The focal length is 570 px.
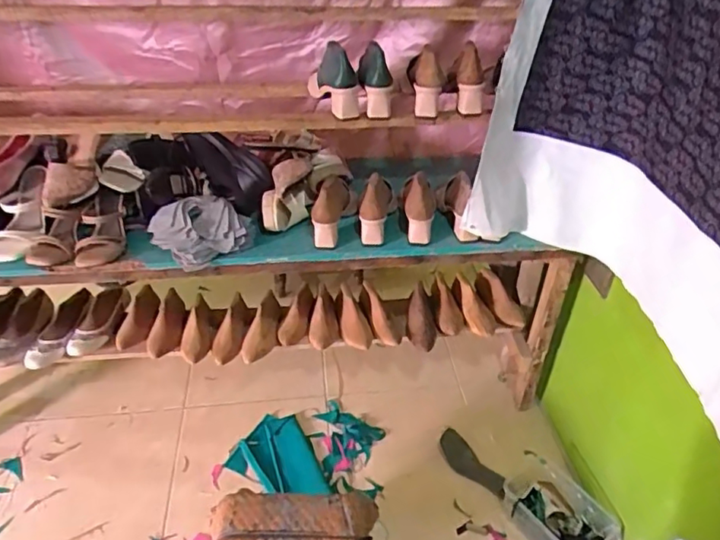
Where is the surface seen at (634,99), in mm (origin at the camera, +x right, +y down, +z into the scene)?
(556, -345, 1136)

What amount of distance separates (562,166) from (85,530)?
138.4 centimetres

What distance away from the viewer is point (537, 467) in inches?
57.40

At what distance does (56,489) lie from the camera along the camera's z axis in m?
1.479

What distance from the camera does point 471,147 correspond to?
1.597 metres

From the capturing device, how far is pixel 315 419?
5.356ft

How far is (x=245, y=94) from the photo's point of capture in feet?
4.476

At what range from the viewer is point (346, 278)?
6.642 ft

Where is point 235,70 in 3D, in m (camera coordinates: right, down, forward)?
(-0.326, -0.524, 1.522)

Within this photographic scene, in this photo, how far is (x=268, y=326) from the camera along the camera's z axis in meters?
1.547

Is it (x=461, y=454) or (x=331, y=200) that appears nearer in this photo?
(x=331, y=200)

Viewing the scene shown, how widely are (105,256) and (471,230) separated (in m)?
0.759

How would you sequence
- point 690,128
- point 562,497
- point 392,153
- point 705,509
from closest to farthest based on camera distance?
point 690,128, point 705,509, point 562,497, point 392,153

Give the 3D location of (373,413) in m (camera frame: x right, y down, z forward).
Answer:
(0.041, 0.419, 1.675)

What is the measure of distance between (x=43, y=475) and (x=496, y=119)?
55.52 inches

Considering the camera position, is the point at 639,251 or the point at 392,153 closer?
the point at 639,251

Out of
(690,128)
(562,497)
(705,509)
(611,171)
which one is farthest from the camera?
(562,497)

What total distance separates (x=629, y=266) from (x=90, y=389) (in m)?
1.502

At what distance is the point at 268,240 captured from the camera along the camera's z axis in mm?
1240

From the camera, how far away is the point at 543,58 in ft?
3.672

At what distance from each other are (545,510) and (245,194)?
103.8cm

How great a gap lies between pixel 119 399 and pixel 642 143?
1520 mm

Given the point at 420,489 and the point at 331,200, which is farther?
the point at 420,489
